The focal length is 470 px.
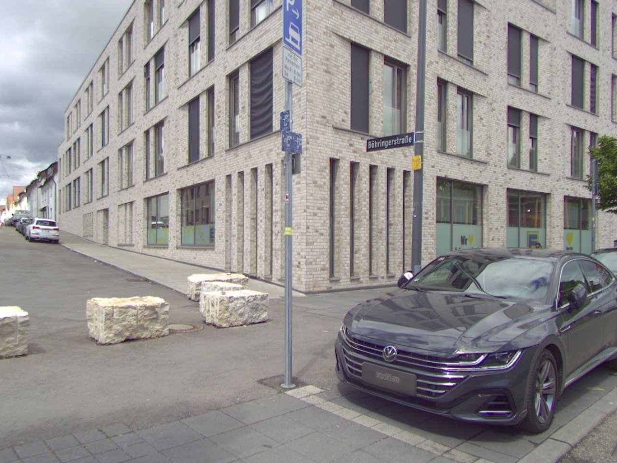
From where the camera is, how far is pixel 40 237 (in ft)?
105

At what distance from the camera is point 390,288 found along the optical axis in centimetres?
523

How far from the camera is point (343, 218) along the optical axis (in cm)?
1351

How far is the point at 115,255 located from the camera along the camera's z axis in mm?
20038

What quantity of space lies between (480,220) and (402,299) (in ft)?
53.9

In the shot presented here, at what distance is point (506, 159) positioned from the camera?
20780mm

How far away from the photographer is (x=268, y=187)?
14.2 metres

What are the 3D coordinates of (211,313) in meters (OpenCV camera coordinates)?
(-1.59, 1.29, 7.58)

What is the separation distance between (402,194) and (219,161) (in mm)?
6349

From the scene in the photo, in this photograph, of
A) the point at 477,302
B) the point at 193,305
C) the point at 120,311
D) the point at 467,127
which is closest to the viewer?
the point at 477,302

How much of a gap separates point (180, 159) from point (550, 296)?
17474mm

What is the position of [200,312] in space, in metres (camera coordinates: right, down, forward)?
(-1.88, 1.36, 8.11)

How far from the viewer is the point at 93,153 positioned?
34.3m

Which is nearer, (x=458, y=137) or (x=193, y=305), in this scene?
(x=193, y=305)

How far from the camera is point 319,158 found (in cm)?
1282

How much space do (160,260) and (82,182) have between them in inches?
962

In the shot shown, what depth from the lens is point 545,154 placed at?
913 inches

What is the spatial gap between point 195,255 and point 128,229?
1019 centimetres

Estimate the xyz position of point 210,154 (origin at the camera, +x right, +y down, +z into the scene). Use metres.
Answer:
(-3.67, -2.76, 17.37)

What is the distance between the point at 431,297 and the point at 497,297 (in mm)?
577

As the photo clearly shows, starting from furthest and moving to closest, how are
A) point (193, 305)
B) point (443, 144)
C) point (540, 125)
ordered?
point (540, 125), point (443, 144), point (193, 305)

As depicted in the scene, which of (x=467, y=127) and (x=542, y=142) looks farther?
(x=542, y=142)

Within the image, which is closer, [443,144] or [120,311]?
[120,311]
